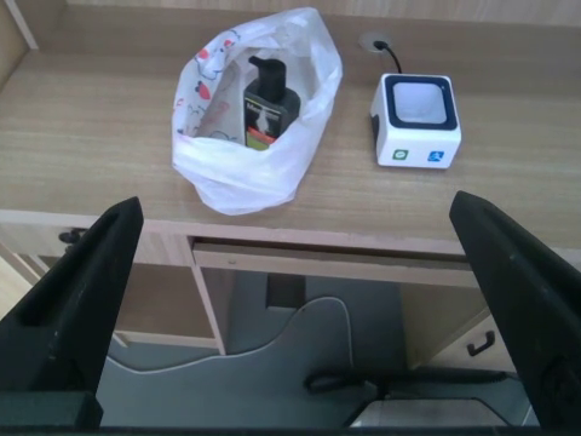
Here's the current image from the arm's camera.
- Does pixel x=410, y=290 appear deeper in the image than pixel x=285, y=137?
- Yes
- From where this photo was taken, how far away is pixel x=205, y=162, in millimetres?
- It's 431 millimeters away.
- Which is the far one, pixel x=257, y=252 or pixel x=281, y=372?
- Pixel x=281, y=372, I'd say.
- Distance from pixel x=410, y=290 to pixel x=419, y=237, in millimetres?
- 689 millimeters or so.
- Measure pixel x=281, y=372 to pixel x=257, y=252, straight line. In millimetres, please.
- approx 602 millimeters
